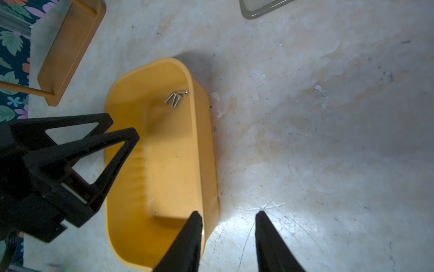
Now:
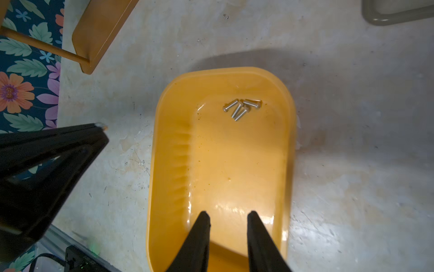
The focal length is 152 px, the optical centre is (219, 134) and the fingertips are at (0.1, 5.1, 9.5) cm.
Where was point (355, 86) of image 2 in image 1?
[247, 61]
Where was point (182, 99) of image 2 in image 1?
[128, 99]
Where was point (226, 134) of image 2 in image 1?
[169, 121]
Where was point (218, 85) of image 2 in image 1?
[151, 81]
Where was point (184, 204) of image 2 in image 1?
[144, 192]
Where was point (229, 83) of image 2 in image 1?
[160, 78]
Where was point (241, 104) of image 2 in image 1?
[176, 94]
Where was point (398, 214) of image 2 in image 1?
[289, 141]
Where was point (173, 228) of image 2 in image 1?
[134, 212]
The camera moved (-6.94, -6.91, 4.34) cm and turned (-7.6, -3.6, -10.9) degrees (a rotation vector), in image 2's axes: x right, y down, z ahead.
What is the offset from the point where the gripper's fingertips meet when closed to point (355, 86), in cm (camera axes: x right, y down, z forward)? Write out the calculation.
In image 1: (247, 61)
Lens distortion: small
Without the rotation = (247, 61) rotated by (7.6, 3.6, 10.9) degrees = (276, 41)
Disparity in x = 276 - 355 = -79 px
Pixels from centre = 276 - 219 = 57 px
Depth = (focal length * move right - pixels from centre * move ahead) / disparity = (152 * (-6.94) - 57 * 4.34) / (-79) = (-1054.88 - 247.38) / (-79) = -1302.26 / (-79) = 16.5 cm
Right of the camera ≈ 14.8 cm
Down from the camera ≈ -4.8 cm
From the fingertips = (right, down, depth) - fingertips = (14.8, -4.8, 16.5) - (0.1, 5.1, 9.5) = (14.7, -9.9, 7.0) cm
Would the fingertips close on that exact spot? no
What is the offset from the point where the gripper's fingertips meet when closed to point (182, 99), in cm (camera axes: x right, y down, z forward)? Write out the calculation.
In image 1: (128, 99)
Lens distortion: small
Without the rotation = (128, 99) rotated by (7.6, 3.6, 10.9) degrees = (147, 62)
Disparity in y = 62 - 99 = -37 px
Pixels from centre = 62 - 134 = -72 px
Depth = (focal length * move down - pixels from centre * move ahead) / disparity = (152 * (-6.91) - (-72) * 4.34) / (-37) = (-1050.32 - (-312.48)) / (-37) = -737.84 / (-37) = 19.9 cm
Right of the camera ≈ -4.8 cm
Down from the camera ≈ -4.2 cm
From the fingertips = (right, down, depth) - fingertips = (-4.8, -4.2, 19.9) - (0.1, 5.1, 9.5) = (-4.9, -9.3, 10.4) cm
Would the fingertips close on that exact spot? no
